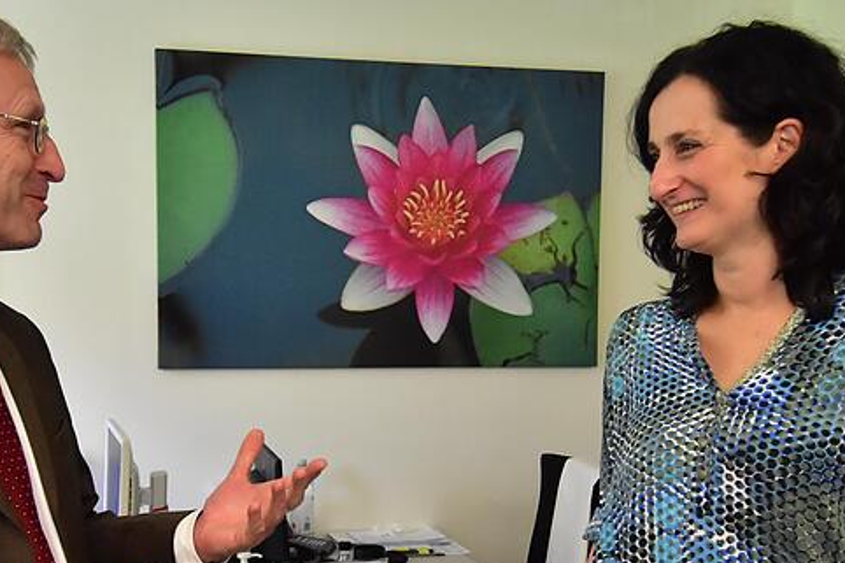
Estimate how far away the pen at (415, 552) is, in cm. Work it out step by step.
Edges: (387, 552), (444, 552)
Real size across the view: about 18.5 cm
Size in pixels = 444 - 387 = 57 px
Focal length: about 900 px
Depth = focal length * real size / size in pixels = 900 * 18.5 / 57 = 292.1 cm
